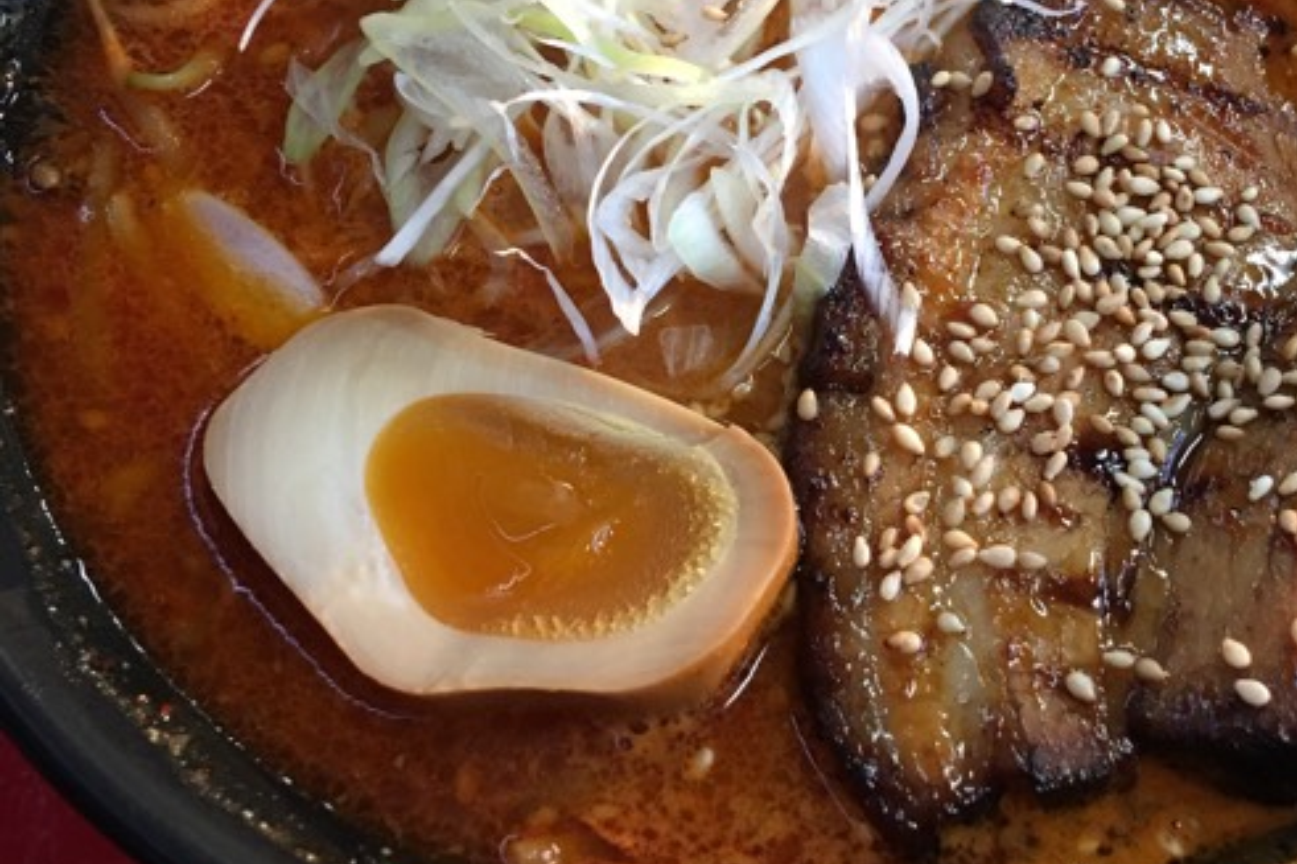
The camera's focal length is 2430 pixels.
The real-world length of the soft boiled egg half comes to approximately 5.5cm.
The longest measurement of the egg white is around 5.5cm.
The physical length of the egg yolk comes to roughly 3.4cm.
